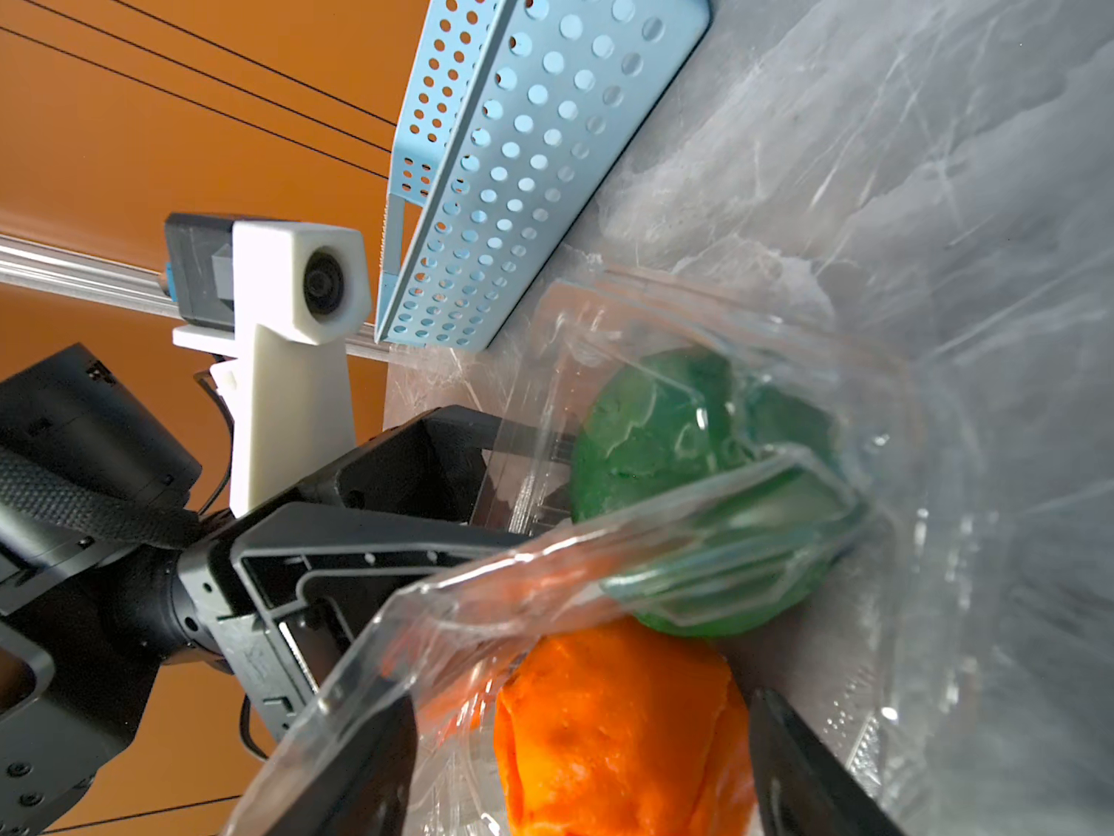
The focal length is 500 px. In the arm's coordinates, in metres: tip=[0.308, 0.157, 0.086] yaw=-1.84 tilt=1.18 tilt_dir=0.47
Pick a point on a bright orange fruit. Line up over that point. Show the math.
Bright orange fruit: pixel (618, 760)
Going straight down, the gripper lands at: (735, 699)
Gap right in the picture ≈ -0.008 m
Gap up in the picture ≈ -0.011 m
Picture right, in the arm's axes = (cos(yaw), sin(yaw)) = (cos(-1.84), sin(-1.84)) = (-0.266, -0.964)
Picture up, in the arm's axes = (-sin(yaw), cos(yaw)) = (0.964, -0.266)
Move = gap right · picture right + gap up · picture up = -0.008 · (-0.266, -0.964) + (-0.011) · (0.964, -0.266) = (-0.008, 0.011) m
Goal = tip + move = (0.308, 0.157) + (-0.008, 0.011) = (0.300, 0.168) m
Length of the move = √((-0.008)² + 0.011²) = 0.014 m
Lined up before moving (within 0.02 m)? 0.014 < 0.02, so yes
